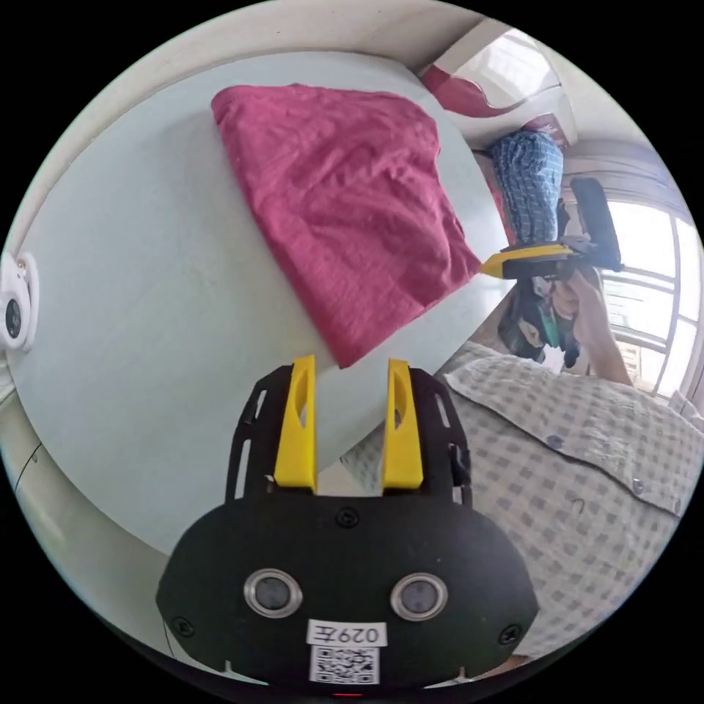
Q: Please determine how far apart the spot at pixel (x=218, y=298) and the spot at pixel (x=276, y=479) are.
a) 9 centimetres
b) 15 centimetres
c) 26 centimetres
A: b
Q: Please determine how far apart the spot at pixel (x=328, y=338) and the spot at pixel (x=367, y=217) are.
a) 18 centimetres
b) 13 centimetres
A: b
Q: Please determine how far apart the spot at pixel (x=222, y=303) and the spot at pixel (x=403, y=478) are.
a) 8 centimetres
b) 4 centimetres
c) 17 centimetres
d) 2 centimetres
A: c
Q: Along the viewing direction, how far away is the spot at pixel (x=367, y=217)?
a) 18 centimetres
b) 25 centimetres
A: a
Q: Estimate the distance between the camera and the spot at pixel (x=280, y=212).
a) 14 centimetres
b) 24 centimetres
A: a
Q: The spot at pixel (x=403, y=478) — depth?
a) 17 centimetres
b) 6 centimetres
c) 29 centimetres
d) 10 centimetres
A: b
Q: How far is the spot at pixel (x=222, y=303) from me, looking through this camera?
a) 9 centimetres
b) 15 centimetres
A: b
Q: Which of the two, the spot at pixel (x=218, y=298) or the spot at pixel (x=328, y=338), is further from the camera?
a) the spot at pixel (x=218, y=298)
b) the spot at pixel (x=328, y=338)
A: b
